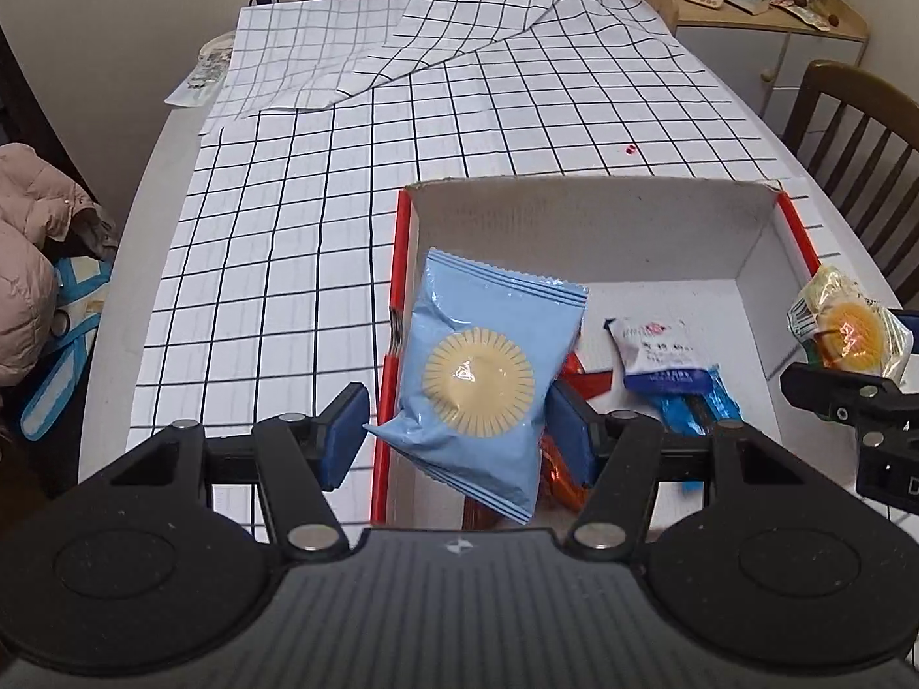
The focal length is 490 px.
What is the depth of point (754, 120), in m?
0.534
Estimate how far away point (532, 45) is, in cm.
65.0
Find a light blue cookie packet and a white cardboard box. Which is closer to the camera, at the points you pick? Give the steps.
Light blue cookie packet: pixel (489, 335), depth ≈ 15.6 cm
White cardboard box: pixel (718, 255), depth ≈ 36.6 cm
Depths: 15.6 < 36.6
Closer to the camera: light blue cookie packet
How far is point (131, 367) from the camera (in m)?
0.363
